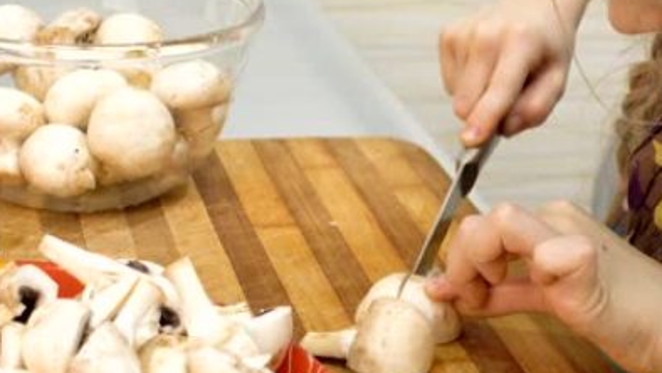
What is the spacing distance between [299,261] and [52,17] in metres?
0.29

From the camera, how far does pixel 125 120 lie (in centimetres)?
90

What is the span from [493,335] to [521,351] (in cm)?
2

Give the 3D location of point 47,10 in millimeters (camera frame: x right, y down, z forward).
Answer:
(-197, -122, 1059)

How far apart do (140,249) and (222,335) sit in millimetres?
203

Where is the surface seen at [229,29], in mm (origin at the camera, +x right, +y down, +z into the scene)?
(-62, -96, 926)

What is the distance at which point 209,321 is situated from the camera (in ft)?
2.36

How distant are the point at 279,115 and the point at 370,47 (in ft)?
1.49

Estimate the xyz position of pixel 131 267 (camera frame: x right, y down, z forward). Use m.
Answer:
(-0.10, 0.04, 0.75)

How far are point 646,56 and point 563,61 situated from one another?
0.16 meters

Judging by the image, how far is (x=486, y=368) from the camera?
79 cm

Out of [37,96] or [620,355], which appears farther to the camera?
[37,96]

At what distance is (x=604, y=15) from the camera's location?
1.68 metres

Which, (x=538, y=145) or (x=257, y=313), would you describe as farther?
(x=538, y=145)

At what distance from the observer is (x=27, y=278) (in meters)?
0.72

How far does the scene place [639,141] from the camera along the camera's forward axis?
3.23ft

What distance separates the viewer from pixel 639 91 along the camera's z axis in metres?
1.02

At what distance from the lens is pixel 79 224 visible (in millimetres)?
923

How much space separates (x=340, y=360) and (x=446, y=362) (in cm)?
6

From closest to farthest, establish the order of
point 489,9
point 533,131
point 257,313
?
point 257,313 → point 489,9 → point 533,131

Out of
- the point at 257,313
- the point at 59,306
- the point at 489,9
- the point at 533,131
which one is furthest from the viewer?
the point at 533,131

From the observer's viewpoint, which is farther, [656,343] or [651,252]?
[651,252]

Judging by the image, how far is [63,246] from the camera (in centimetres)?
77
